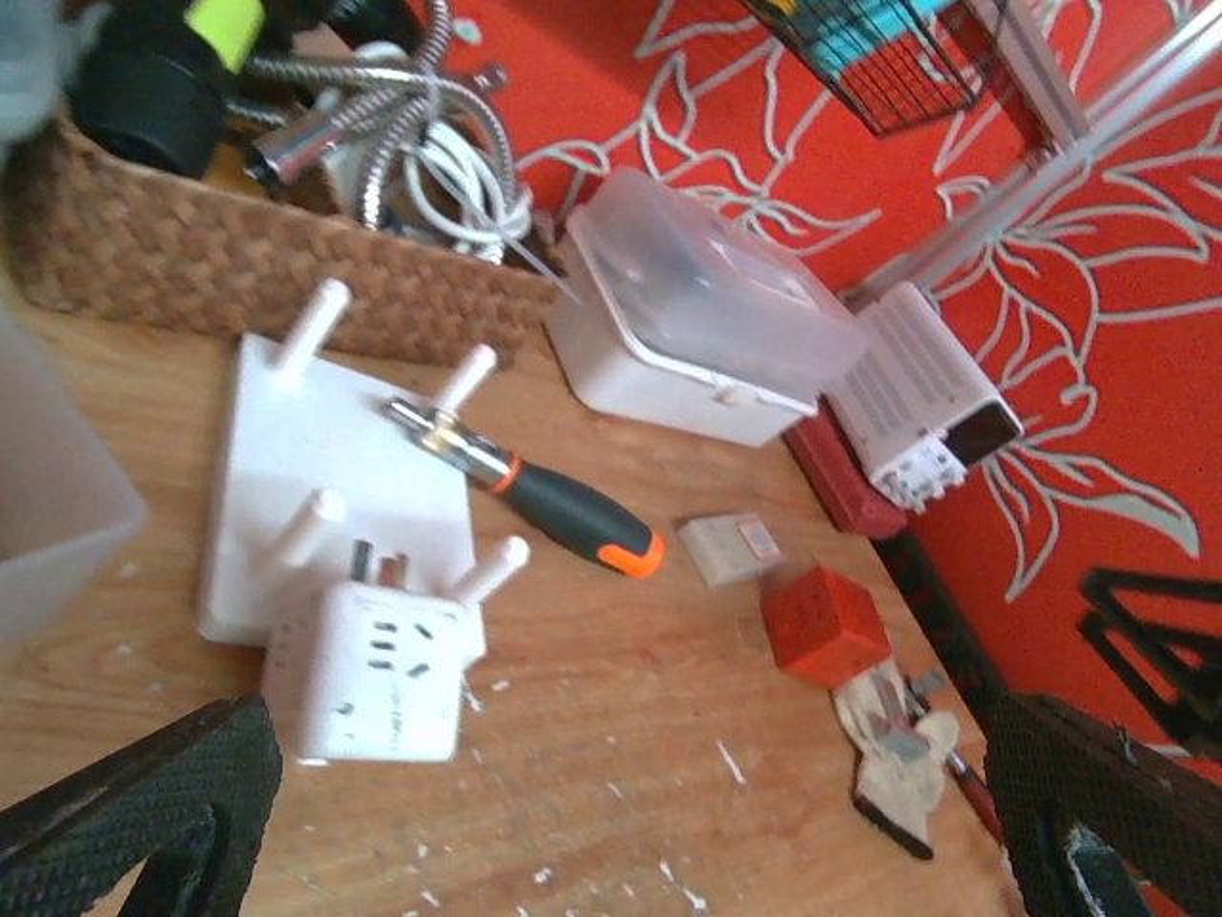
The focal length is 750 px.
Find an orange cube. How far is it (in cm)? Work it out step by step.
Position in the image: (825, 625)
Endpoints: (774, 656), (871, 601)
Size in pixels = sqrt((871 - 774)^2 + (656 - 601)^2) = 112 px
Actual size: about 8.1 cm
Distance = focal length * actual size / size in pixels = 750 * 8.1 / 112 = 54.2 cm
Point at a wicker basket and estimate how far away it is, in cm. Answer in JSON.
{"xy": [117, 239], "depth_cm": 29.8}
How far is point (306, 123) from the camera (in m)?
0.343
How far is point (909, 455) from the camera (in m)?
0.727
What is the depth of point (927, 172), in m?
0.767
